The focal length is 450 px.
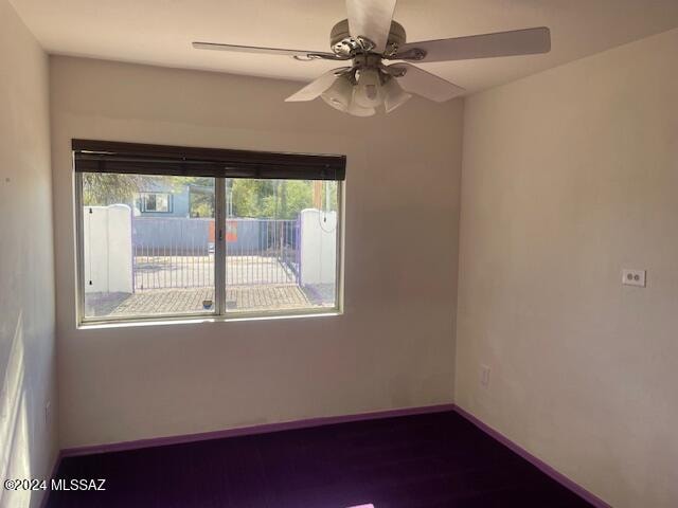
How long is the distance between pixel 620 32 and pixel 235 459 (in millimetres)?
3127

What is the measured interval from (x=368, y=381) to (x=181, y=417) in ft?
4.36

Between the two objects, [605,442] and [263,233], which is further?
[263,233]

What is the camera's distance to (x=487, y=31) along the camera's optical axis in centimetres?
214

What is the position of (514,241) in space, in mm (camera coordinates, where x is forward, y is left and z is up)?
(2979, -1162, 81)

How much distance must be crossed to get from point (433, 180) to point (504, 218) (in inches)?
24.7

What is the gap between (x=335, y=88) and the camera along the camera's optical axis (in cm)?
177

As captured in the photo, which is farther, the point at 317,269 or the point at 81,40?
the point at 317,269

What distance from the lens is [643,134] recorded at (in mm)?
2178

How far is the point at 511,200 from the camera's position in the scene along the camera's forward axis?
3000 mm

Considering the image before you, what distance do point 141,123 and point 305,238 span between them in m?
1.30

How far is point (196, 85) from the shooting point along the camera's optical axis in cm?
286

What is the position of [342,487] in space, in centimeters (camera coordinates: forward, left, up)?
(256, -2, -133)

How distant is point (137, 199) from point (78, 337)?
3.03 feet

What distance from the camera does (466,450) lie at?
299 cm

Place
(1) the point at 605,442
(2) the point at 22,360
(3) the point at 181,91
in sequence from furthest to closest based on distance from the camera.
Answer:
(3) the point at 181,91 → (1) the point at 605,442 → (2) the point at 22,360

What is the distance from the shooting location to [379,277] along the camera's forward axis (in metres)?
3.35

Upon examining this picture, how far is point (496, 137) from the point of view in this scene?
10.2ft

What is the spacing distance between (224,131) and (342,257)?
1.19 m

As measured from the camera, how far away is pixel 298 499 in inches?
96.5

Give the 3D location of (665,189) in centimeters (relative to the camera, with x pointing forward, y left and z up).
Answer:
(209, -152, 30)

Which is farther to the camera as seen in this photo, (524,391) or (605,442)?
(524,391)

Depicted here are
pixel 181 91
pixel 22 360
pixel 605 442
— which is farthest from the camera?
pixel 181 91
